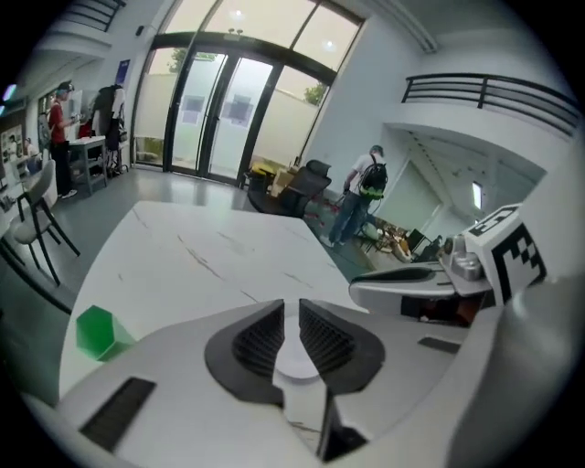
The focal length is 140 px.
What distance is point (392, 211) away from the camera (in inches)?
138.54

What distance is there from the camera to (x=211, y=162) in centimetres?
227.1

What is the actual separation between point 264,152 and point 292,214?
1.727 meters

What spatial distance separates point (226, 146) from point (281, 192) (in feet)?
5.134

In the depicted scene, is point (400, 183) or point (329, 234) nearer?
point (329, 234)

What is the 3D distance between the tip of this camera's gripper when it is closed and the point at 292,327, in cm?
20.6

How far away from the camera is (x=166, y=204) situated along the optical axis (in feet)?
1.290

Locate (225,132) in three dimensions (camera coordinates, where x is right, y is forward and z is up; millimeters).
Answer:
(-1176, 2010, 1797)

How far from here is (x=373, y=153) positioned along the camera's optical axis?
5.379ft

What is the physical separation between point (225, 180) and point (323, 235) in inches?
85.47

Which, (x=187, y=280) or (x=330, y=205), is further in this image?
(x=330, y=205)

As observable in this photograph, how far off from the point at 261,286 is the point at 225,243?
6.55 inches

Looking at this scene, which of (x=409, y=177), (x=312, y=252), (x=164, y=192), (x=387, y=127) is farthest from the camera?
(x=409, y=177)

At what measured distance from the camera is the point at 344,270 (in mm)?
1971

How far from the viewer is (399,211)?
3.575 meters

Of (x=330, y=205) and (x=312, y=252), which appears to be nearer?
(x=312, y=252)

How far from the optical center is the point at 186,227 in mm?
359

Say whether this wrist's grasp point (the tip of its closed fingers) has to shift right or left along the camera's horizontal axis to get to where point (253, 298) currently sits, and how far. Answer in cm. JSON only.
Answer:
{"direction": "left", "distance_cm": 9.0}

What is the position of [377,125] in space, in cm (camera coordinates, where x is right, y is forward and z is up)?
(169.3, 201.9, 210.4)

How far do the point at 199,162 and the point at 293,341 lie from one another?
3034mm

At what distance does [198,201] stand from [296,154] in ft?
6.421

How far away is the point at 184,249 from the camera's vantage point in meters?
0.298

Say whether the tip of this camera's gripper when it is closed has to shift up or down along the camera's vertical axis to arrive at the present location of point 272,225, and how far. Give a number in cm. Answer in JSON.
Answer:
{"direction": "up", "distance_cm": 8.5}

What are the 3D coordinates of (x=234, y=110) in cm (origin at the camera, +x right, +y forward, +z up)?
(-97.5, 180.4, 212.4)

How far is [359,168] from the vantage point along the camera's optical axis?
5.607 ft

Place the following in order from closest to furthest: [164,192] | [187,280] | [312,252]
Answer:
[187,280] → [312,252] → [164,192]

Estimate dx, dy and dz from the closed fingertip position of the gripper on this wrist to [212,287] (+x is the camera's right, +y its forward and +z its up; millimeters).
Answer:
(-176, 151, -63)
